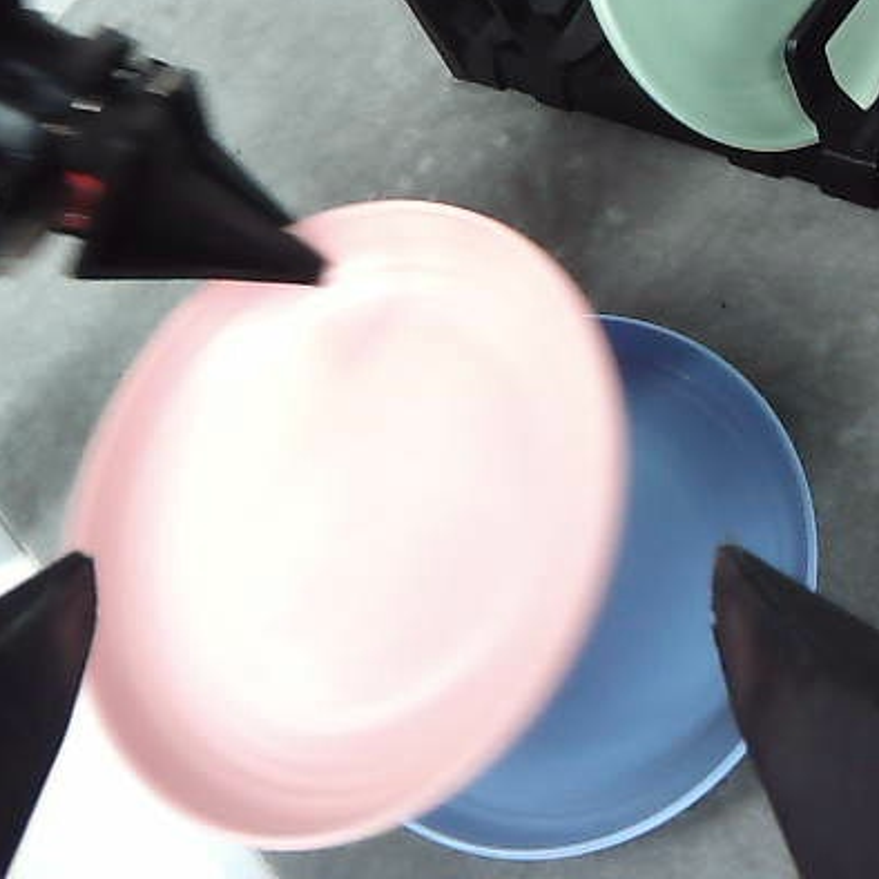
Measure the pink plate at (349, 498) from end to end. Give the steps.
Actual size: about 19.8 cm
Endpoints: (198, 819), (496, 224)
Size in the image = sqrt((496 - 198)^2 + (819 - 224)^2) = 665 px
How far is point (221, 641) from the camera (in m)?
0.332
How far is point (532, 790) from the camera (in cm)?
33.0
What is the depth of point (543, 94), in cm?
51.0
